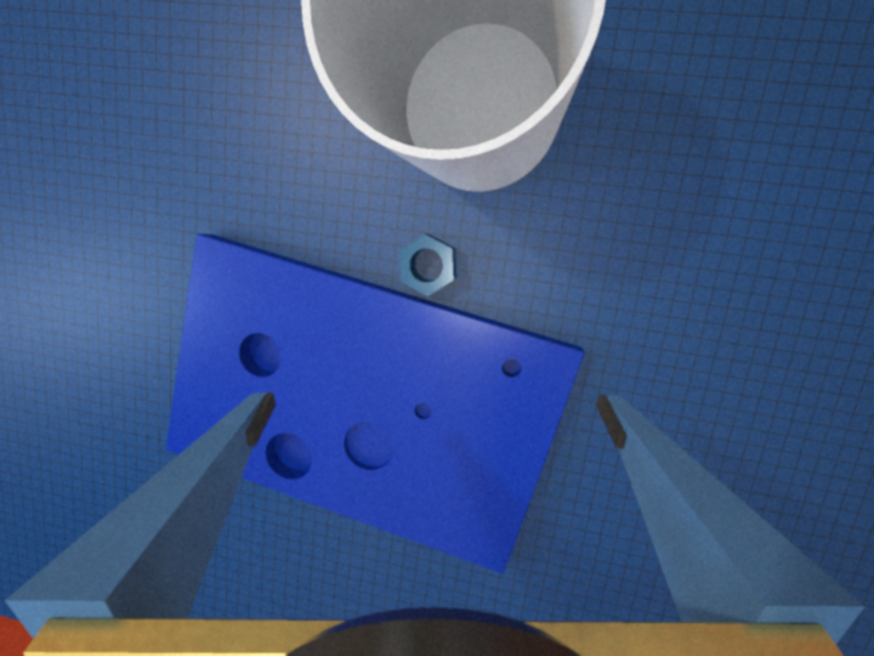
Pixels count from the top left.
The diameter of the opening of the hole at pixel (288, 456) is 2.8 centimeters.
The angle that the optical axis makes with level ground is 75 deg.
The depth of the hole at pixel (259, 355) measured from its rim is 1.1 centimeters.
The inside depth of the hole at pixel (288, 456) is 1.0 centimeters.
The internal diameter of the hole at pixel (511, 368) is 1.0 centimeters.
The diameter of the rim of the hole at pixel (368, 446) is 2.8 centimeters.
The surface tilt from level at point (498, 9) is 89 deg.
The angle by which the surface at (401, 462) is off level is 0 deg.
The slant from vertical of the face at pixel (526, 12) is 1 deg.
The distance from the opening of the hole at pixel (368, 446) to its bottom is 0.5 centimeters.
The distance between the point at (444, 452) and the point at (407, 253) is 10.4 centimeters.
